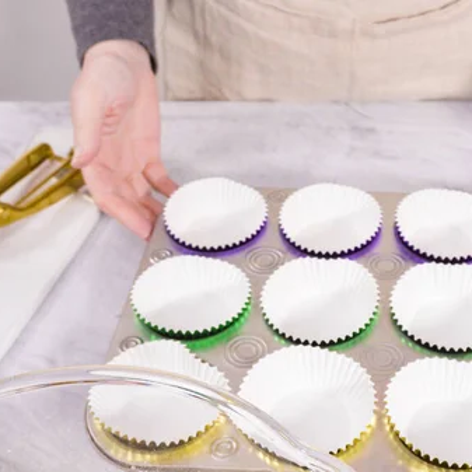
1. How far away from the viewer does the white paper cupcake liner @ x=154, y=402 sit?
A) 106 cm B) 58 cm
B
2. How far away from the viewer does pixel x=171, y=130 sit?
A) 28 cm B) 88 cm C) 50 cm
B
3. How far away from the viewer does pixel x=262, y=329 sit?
A) 37 cm B) 72 cm C) 139 cm D) 19 cm
B
4. How far away from the viewer does pixel x=409, y=122 sit?
A) 53 cm B) 89 cm C) 152 cm
B
